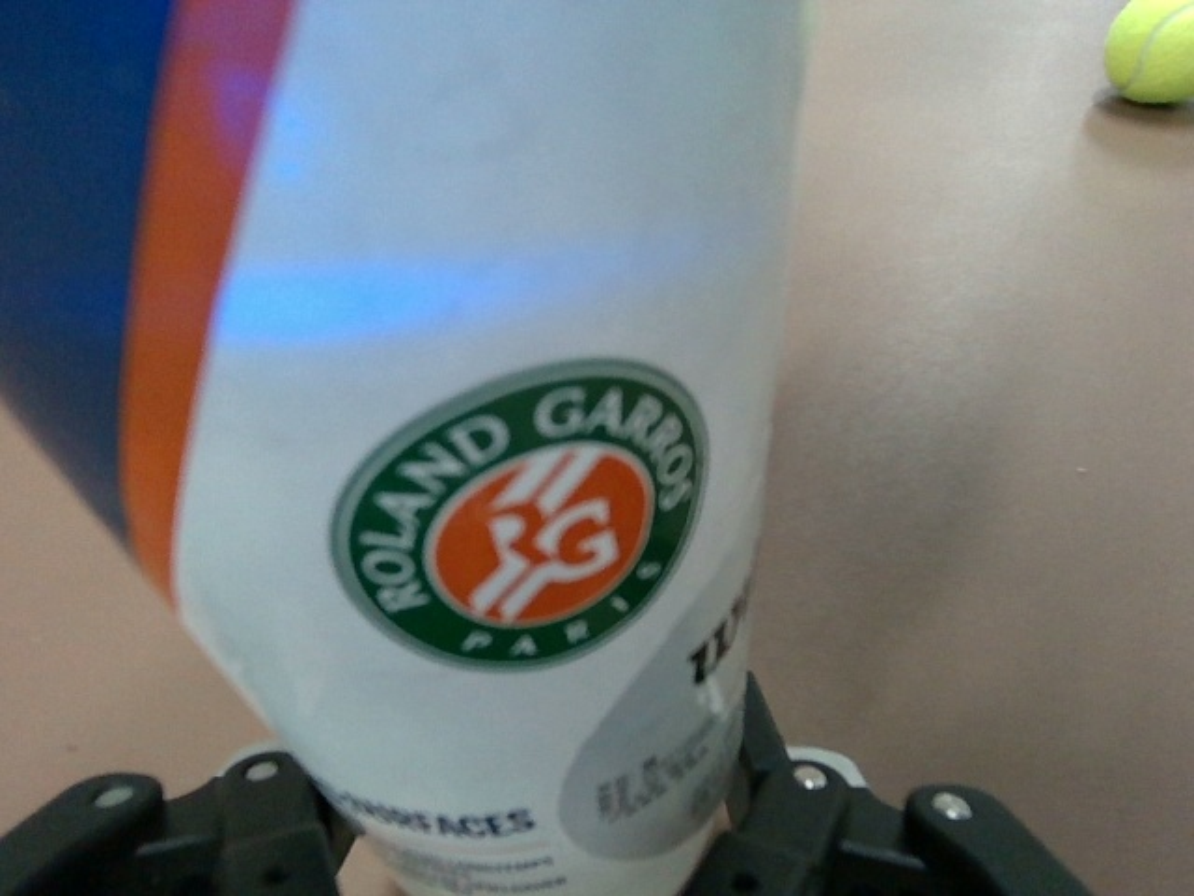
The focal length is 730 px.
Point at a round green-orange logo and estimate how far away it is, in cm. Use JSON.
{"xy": [515, 523], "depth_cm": 6.3}
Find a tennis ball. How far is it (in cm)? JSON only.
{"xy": [1150, 38], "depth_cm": 39.5}
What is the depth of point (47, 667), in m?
0.214
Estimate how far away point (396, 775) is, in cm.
8.2
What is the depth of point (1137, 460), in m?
0.238
